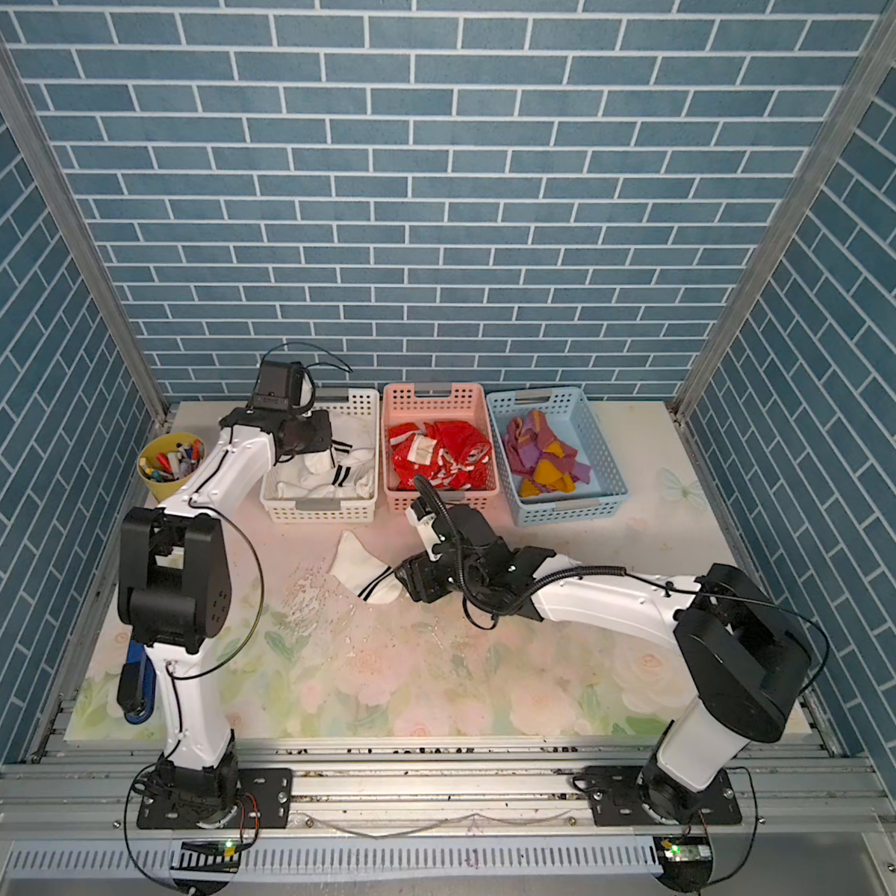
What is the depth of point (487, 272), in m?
1.01
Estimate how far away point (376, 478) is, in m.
1.01
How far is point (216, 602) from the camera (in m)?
0.55
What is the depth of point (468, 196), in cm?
90.2
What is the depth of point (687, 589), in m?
0.51
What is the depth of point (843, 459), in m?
0.83
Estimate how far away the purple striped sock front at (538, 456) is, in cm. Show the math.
True span ≈ 17.8 cm
Endpoints: (512, 418), (563, 495)
Span in the image = √((563 − 512)² + (495 − 418)²) = 92 px
Focal length ≈ 550 px
Distance = focal length × true span ÷ span in the image = 550 × 17.8 ÷ 92 = 106.4 cm
